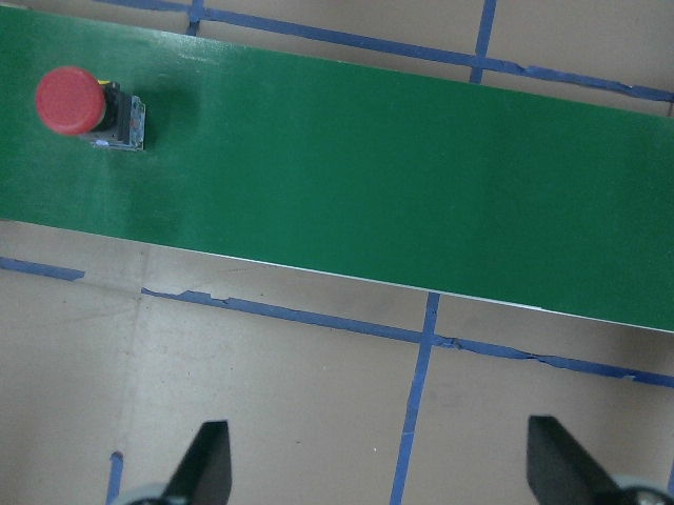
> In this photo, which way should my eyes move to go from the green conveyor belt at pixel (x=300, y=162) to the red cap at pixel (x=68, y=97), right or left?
Left
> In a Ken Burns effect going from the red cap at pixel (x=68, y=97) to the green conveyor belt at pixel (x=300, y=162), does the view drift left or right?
Right
